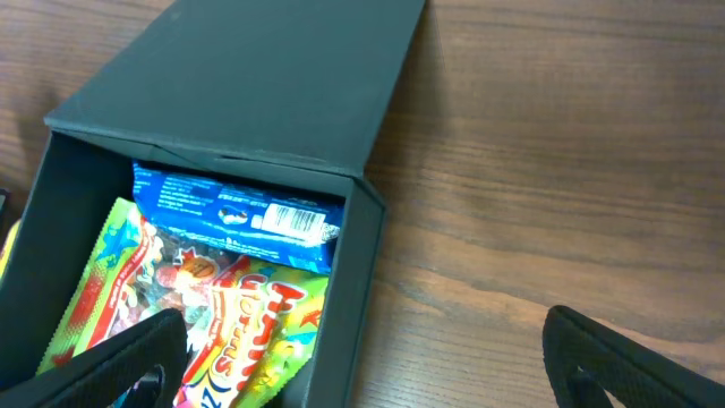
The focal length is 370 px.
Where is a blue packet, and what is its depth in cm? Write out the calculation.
Location: (270, 226)
Edges: (225, 249), (239, 186)
Span in the image = √((239 − 225)² + (249 − 186)²) = 65 px
Actual span ≈ 4.0 cm
Depth = focal length × actual span / span in the image = 370 × 4.0 / 65 = 22.8 cm
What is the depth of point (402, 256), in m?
0.240
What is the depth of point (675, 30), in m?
0.227
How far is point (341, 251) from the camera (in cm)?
16.7
